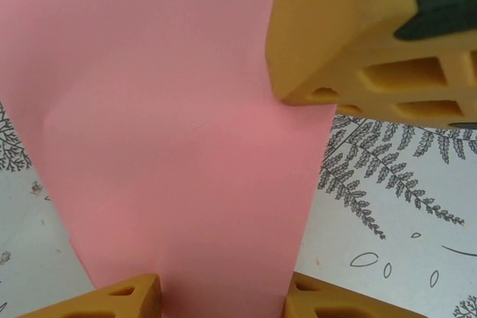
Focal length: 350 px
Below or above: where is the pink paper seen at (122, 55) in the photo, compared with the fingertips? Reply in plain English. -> The pink paper seen at (122, 55) appears above the fingertips in the photo.
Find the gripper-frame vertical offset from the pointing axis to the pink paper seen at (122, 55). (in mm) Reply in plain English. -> In tool coordinates, the vertical delta from the gripper's pointing axis to the pink paper seen at (122, 55) is 55 millimetres up.
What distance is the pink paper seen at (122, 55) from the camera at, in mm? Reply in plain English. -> The pink paper seen at (122, 55) sits 106 millimetres from the camera.
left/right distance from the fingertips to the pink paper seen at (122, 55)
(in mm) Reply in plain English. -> The lateral offset of the pink paper seen at (122, 55) from the gripper fingertips is 29 millimetres left.
